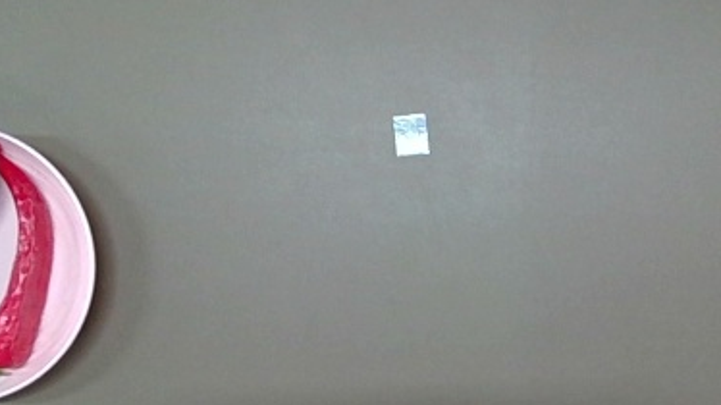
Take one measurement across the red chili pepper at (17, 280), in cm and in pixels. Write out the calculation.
Actual span ≈ 14.2 cm
Opposite edges: (12, 370), (24, 169)
Span in pixels = √((24 − 12)² + (370 − 169)²) = 201 px
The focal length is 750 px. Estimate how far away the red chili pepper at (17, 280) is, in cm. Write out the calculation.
Depth = focal length × actual span ÷ span in pixels = 750 × 14.2 ÷ 201 = 53.0 cm
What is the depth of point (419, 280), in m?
0.553
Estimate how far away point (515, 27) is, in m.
0.548
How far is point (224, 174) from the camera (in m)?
0.548
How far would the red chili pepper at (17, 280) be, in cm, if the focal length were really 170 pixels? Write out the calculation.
Depth = focal length × actual span ÷ span in pixels = 170 × 14.2 ÷ 201 = 12.0 cm
